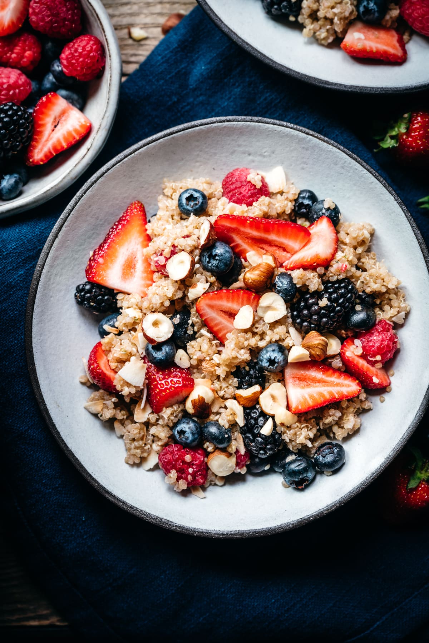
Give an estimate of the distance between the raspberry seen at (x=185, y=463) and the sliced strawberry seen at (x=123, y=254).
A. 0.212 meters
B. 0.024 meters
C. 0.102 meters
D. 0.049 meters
C
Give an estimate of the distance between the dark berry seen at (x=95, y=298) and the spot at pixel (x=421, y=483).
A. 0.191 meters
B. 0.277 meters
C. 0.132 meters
A
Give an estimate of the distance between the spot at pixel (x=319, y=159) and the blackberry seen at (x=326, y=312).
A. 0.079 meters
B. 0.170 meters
A
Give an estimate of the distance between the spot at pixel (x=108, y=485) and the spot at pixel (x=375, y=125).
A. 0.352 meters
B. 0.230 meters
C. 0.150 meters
B
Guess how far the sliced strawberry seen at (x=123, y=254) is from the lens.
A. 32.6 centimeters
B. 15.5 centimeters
A
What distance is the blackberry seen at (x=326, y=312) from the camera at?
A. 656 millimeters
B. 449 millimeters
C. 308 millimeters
C
